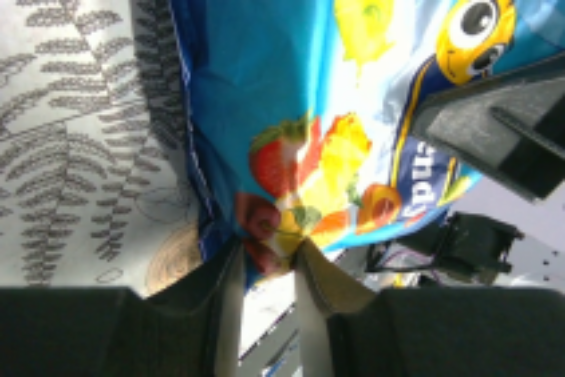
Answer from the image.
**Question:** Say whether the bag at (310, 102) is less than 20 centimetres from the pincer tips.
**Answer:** yes

